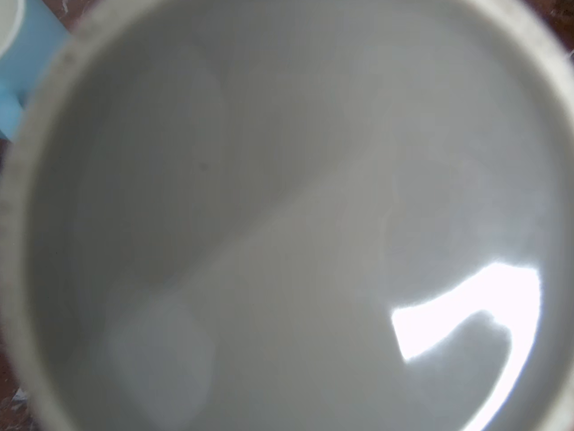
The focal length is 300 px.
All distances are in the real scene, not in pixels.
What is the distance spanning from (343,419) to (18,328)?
0.06 m

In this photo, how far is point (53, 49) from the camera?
0.19 meters

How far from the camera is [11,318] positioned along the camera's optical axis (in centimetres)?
5.8

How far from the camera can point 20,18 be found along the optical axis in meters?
0.17

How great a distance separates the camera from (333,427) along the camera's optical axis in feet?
0.22

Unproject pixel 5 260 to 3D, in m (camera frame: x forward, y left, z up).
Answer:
(0.058, 0.049, -0.007)

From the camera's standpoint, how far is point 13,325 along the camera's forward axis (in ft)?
0.19

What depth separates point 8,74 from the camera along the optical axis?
0.17 metres

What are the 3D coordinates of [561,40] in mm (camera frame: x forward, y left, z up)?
(278, -283, 169)

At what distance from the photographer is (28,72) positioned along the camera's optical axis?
0.18 metres

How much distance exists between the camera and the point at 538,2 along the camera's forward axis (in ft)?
0.94

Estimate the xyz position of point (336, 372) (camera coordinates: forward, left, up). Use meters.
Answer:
(0.056, -0.010, -0.027)

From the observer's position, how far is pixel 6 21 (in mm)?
205
